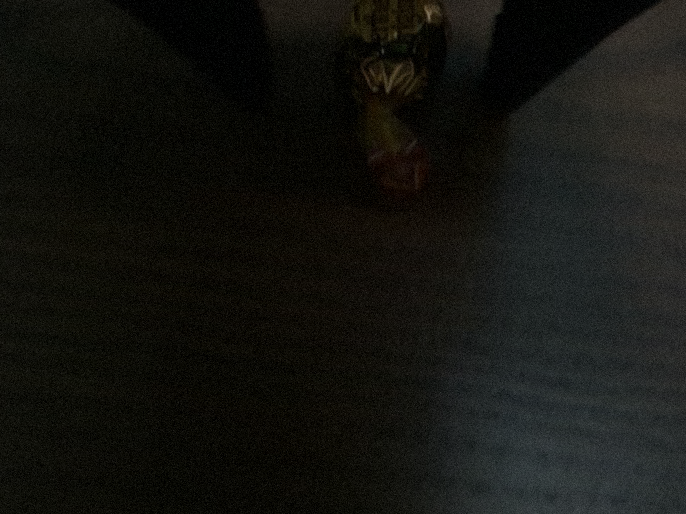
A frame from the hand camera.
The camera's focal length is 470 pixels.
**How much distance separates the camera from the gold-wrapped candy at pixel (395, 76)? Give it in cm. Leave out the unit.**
7.9

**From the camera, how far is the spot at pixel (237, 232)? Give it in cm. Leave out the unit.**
8.2

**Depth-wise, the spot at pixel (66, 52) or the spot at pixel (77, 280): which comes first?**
spot at pixel (77, 280)

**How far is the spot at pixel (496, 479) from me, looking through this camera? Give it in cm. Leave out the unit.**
6.4

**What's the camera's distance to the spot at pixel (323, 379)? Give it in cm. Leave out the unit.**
7.1

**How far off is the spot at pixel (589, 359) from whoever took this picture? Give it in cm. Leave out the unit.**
7.0

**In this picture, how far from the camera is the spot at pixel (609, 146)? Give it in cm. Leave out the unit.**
8.6

